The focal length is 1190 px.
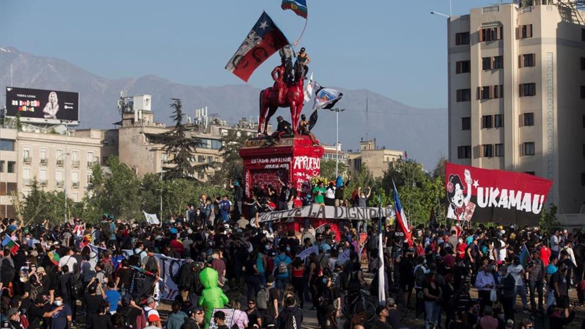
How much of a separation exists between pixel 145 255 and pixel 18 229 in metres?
12.8

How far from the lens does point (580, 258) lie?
1374 inches

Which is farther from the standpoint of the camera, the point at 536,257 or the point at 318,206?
the point at 318,206

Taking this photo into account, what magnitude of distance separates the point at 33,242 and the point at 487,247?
13.5m

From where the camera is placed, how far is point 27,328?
2394cm

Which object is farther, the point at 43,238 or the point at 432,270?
the point at 43,238

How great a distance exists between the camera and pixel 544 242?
1460 inches

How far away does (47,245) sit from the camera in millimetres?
35688

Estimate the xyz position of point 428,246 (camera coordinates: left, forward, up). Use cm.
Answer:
(-374, 3269, -226)

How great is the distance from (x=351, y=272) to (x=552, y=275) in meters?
4.87

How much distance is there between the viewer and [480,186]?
4344 centimetres

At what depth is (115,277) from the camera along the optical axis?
2805 centimetres

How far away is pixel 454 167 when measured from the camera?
1656 inches

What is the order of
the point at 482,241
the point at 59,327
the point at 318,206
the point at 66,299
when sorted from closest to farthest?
the point at 59,327, the point at 66,299, the point at 482,241, the point at 318,206

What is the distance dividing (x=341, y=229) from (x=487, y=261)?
1588 cm

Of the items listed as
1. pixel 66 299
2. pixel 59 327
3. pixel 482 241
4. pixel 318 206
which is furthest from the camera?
pixel 318 206

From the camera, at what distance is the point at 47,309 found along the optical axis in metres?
23.7

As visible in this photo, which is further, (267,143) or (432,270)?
(267,143)

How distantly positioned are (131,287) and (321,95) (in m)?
31.3

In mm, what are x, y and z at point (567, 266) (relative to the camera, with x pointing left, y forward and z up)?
(-7349, 31781, -2734)

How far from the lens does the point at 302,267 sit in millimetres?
29391

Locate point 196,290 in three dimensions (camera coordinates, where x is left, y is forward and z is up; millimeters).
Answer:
(2135, 26531, -2815)

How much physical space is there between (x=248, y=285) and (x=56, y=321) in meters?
6.97
